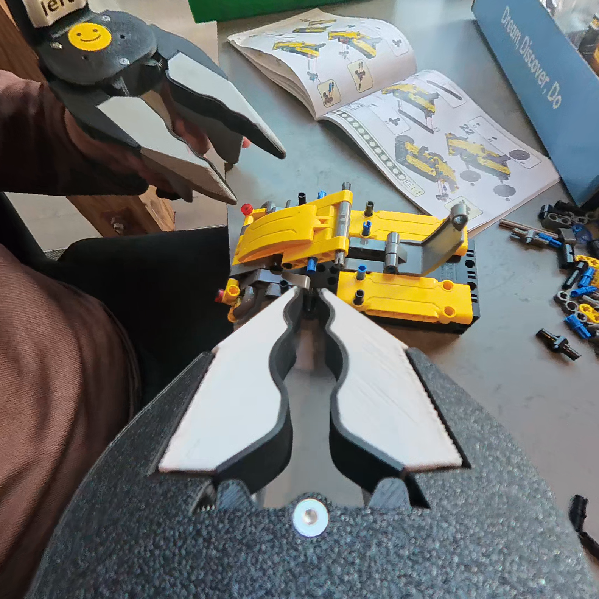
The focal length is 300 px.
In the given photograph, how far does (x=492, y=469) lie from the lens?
0.192ft

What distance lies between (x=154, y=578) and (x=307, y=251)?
0.14 meters

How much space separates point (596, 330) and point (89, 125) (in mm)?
335

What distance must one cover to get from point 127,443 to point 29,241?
1.673ft

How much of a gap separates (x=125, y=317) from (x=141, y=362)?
57 millimetres

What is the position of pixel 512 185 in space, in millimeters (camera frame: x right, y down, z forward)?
(172, -89, 245)

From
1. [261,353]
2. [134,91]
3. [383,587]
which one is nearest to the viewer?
[383,587]

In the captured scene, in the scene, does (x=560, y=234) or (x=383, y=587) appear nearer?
(x=383, y=587)

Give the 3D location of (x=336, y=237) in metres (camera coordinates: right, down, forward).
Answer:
(0.019, -0.030, 0.157)

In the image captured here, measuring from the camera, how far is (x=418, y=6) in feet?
1.34

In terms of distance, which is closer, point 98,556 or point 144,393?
point 98,556

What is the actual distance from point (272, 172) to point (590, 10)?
0.29 m

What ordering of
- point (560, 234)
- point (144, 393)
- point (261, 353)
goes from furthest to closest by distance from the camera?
point (144, 393) → point (560, 234) → point (261, 353)

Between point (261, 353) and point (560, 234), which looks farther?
point (560, 234)

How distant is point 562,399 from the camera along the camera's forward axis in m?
0.16

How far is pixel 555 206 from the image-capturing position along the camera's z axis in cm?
23.0

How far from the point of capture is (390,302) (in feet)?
0.54

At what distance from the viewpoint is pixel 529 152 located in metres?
0.26

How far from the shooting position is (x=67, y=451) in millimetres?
202

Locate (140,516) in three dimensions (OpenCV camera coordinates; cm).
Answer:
(-2.9, 4.0, 5.4)

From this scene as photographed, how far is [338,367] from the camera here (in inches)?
3.99

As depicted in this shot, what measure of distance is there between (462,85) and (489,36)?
82mm

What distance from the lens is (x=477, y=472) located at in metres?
0.06
